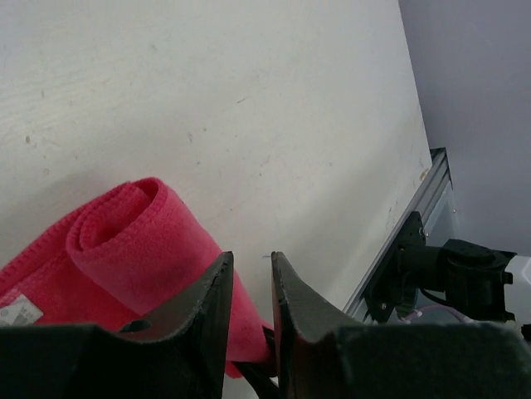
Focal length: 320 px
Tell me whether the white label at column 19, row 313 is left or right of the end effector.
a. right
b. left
b
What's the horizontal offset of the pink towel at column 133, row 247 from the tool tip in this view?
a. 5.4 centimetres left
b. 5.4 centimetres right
a
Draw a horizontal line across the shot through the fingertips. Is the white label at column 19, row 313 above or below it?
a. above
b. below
b
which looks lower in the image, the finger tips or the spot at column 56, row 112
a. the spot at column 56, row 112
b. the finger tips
b
